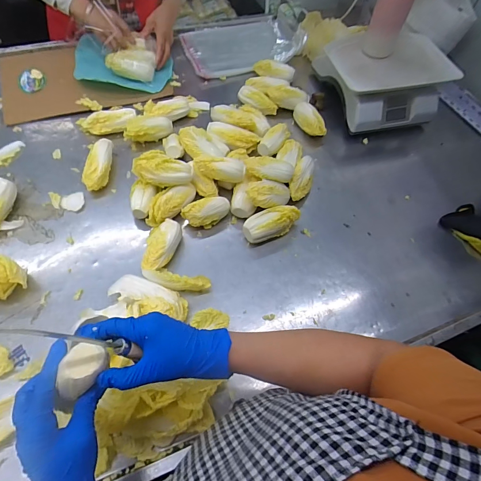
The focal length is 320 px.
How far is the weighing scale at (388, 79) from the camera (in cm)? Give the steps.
Edges: (316, 73), (462, 73)
Actual span ≈ 38.3 cm
Span in the image = 462 - 316 = 146 px
Distance from the camera = focal length * actual span / span in the image = 320 * 38.3 / 146 = 83.9 cm
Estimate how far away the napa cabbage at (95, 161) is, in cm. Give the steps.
Edges: (103, 138), (92, 191)
Actual span ≈ 12.0 cm
Span in the image = sqrt((103 - 92)^2 + (191 - 138)^2) = 54 px
Distance from the camera = focal length * actual span / span in the image = 320 * 12.0 / 54 = 71.1 cm
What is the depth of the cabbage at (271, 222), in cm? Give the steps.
Edges: (243, 233), (300, 213)
Actual span ≈ 12.4 cm
Span in the image = sqrt((300 - 243)^2 + (233 - 213)^2) = 60 px
Distance from the camera = focal length * actual span / span in the image = 320 * 12.4 / 60 = 66.1 cm
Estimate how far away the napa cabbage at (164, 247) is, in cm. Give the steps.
Edges: (173, 220), (148, 270)
Actual span ≈ 10.8 cm
Span in the image = sqrt((173 - 148)^2 + (270 - 220)^2) = 56 px
Distance from the camera = focal length * actual span / span in the image = 320 * 10.8 / 56 = 61.7 cm
